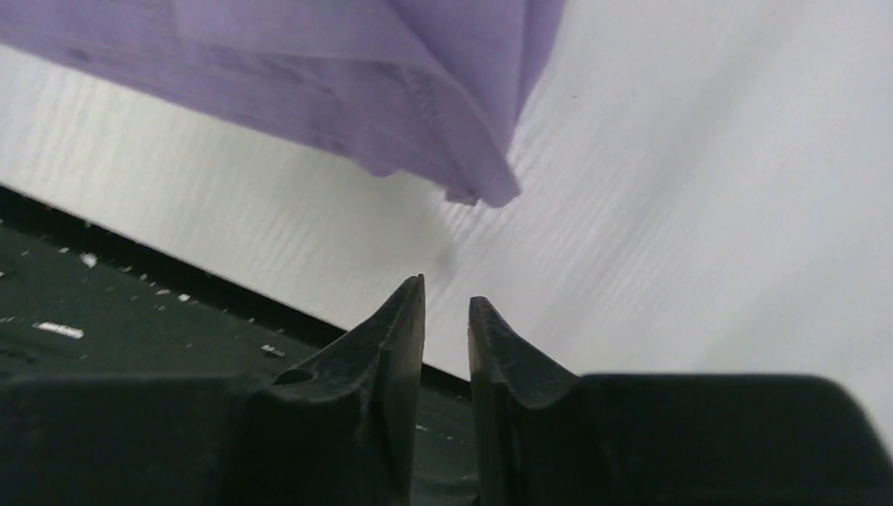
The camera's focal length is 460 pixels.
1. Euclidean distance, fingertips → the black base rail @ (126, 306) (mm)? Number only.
111
